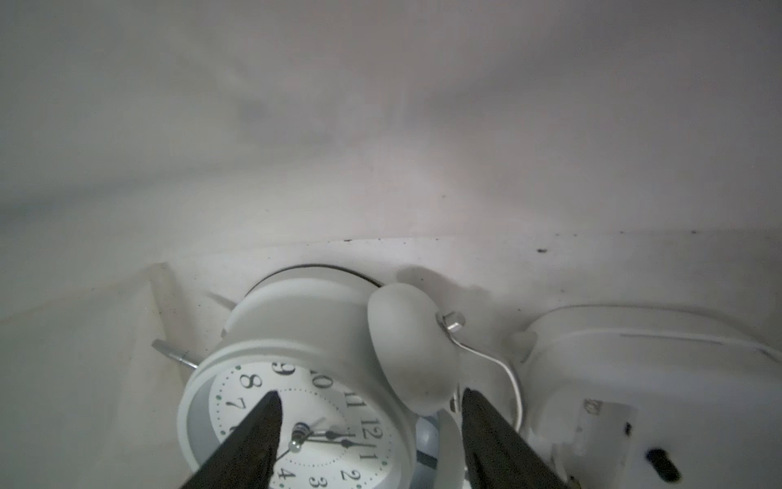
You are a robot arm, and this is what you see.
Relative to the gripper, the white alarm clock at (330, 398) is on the left.
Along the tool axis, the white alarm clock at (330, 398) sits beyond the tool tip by 0.016 meters.
